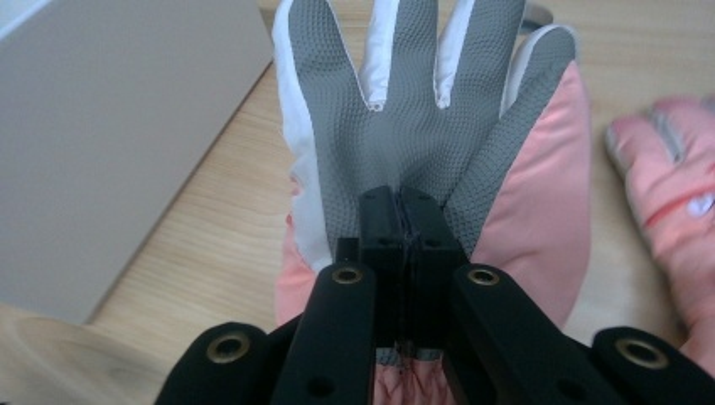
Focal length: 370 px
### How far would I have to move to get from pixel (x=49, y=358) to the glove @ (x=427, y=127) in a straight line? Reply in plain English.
Around 271 mm.

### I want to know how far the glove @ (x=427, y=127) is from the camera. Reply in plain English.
About 140 mm from the camera.

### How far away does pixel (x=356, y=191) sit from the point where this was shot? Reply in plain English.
It's about 125 mm away.

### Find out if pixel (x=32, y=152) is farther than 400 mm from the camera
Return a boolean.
False

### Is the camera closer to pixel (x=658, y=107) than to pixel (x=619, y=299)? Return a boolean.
False

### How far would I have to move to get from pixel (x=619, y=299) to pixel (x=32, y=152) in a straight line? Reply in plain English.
approx 324 mm

